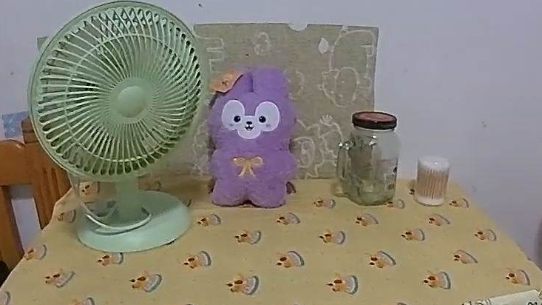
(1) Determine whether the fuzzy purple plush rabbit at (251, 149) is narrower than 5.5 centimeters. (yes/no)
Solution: No.
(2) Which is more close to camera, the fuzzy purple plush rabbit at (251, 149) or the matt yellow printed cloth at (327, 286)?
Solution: The matt yellow printed cloth.
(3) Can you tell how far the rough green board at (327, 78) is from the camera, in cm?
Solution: 75.0 centimeters.
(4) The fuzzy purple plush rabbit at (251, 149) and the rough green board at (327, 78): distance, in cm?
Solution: 19.5 centimeters.
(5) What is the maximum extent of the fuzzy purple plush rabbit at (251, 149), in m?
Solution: 0.227 meters.
